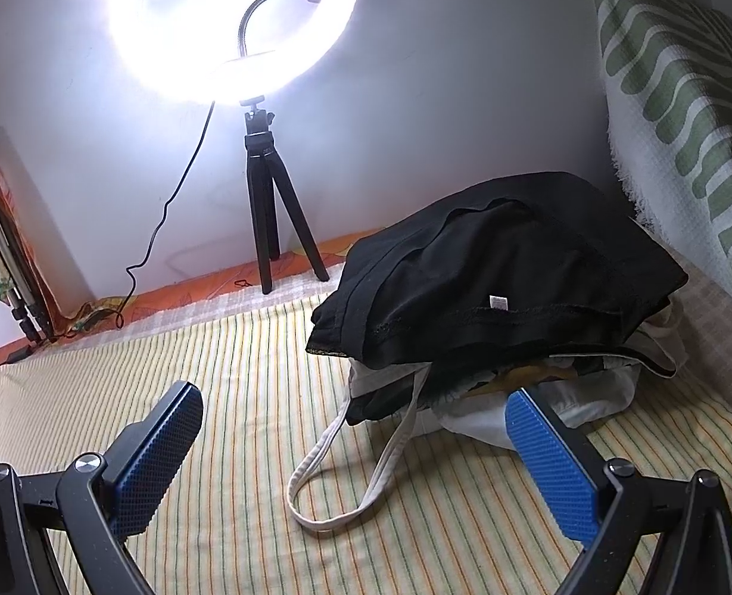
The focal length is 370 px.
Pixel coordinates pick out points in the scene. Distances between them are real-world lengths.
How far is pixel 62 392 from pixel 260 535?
1.092 ft

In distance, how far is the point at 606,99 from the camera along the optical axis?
414mm

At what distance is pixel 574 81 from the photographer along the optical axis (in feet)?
1.299

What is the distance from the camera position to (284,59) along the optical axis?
287mm

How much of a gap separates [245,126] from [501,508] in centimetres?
41.5

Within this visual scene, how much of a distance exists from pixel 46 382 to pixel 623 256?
638 mm

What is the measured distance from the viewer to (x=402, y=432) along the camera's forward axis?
22.1 cm

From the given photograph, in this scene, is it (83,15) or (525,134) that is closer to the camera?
(83,15)

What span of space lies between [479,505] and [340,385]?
143mm

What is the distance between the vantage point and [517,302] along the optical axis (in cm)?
22.1

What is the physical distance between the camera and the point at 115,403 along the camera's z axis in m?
0.310

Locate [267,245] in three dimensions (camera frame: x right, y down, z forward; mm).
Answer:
(-111, -59, 411)

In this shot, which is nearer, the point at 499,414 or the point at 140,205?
the point at 499,414

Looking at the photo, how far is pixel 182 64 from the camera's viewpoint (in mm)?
272

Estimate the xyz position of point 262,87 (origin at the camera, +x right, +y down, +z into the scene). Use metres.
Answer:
(-0.095, -0.197, 0.301)

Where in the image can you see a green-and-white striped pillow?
(707, 145)

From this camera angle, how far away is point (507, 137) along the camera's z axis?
44.4 centimetres

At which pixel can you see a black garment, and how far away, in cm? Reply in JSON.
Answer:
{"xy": [504, 288], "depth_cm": 22.9}

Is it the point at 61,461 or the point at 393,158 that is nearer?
the point at 61,461
